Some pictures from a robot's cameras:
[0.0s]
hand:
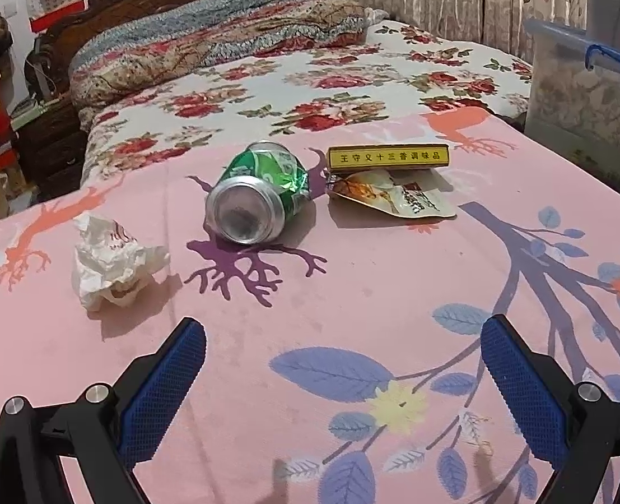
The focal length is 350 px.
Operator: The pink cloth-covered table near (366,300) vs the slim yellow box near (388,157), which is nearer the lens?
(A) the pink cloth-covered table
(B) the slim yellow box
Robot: (A)
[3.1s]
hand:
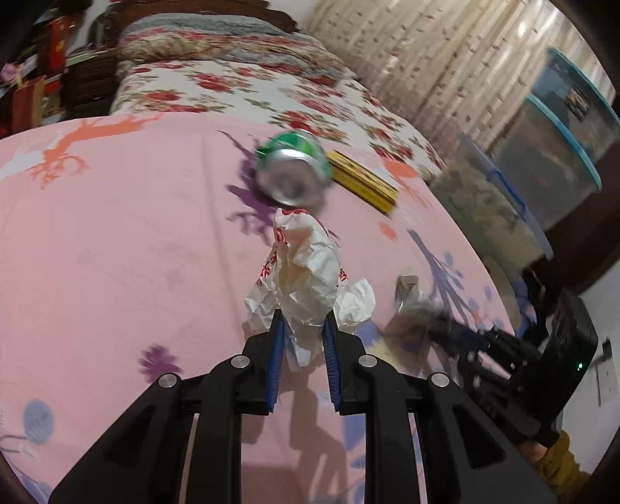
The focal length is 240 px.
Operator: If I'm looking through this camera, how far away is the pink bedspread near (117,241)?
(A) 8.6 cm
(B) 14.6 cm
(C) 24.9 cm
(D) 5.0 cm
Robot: (B)
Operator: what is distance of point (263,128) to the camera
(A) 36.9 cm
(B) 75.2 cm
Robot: (A)
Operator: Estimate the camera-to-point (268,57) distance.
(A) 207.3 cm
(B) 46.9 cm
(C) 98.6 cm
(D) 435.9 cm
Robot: (C)
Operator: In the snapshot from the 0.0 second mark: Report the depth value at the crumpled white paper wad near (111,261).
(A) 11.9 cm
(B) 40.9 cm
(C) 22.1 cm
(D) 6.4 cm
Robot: (C)
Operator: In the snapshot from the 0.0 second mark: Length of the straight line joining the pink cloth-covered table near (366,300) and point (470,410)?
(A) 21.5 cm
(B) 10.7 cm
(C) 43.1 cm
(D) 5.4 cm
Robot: (B)
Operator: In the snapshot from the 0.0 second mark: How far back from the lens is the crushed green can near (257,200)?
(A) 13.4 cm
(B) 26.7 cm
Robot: (B)
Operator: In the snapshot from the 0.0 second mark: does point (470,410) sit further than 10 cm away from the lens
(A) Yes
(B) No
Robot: (A)
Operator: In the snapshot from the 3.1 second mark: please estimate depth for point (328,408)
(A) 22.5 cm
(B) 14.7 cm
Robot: (B)
